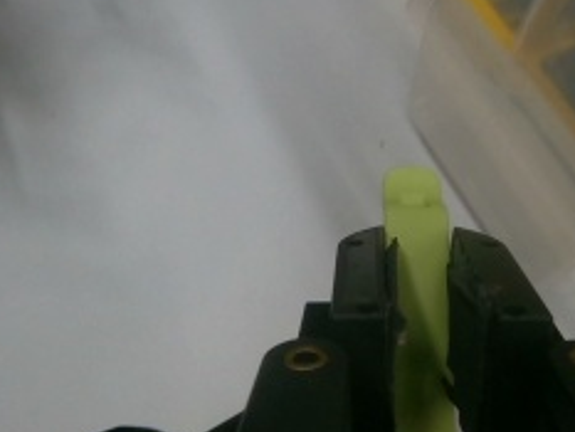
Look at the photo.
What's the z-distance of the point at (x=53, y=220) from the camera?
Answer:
About 10 in.
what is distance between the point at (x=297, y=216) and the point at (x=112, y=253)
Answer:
About 3 in.
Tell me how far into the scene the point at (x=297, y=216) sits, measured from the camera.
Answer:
About 10 in.
